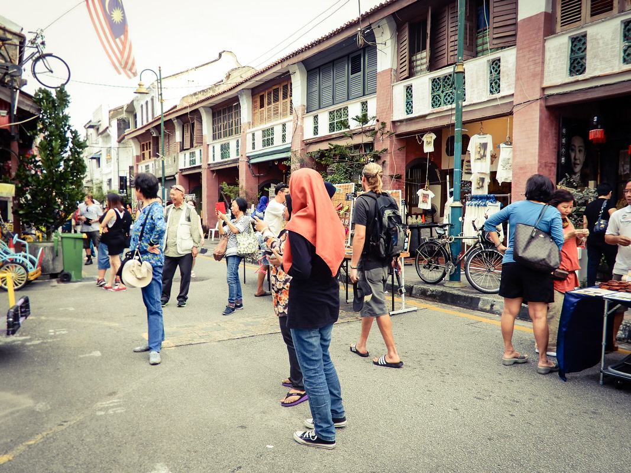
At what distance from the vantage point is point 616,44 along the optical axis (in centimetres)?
824

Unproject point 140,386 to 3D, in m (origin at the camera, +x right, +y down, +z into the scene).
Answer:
(-1.51, 1.29, 4.05)

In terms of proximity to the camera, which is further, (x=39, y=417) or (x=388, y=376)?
(x=388, y=376)

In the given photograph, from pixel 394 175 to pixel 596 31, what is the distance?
5776 mm

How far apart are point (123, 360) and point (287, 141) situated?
14218 millimetres

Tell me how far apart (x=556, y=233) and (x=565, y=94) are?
6084 mm

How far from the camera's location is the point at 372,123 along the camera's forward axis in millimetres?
13664

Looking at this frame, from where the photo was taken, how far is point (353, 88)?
48.5 ft

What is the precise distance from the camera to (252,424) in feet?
10.9

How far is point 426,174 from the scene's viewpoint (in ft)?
46.0

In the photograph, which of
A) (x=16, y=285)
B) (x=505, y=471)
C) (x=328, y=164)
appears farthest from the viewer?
(x=328, y=164)

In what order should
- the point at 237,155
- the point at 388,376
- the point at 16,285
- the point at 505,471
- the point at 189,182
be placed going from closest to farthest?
the point at 505,471 < the point at 388,376 < the point at 16,285 < the point at 237,155 < the point at 189,182

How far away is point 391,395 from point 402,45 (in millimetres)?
10964

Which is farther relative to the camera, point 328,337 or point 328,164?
point 328,164

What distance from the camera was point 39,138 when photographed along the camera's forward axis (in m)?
11.6

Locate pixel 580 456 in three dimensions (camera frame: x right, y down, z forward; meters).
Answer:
(1.62, 1.35, 2.89)

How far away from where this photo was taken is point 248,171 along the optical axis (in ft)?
69.4

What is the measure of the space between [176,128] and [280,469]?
27.2 m

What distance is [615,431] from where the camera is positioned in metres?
3.23

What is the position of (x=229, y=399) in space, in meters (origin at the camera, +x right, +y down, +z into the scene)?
(-0.68, 1.30, 3.76)

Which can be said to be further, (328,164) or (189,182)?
(189,182)

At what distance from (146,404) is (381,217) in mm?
2621

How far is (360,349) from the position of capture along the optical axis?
16.3 ft
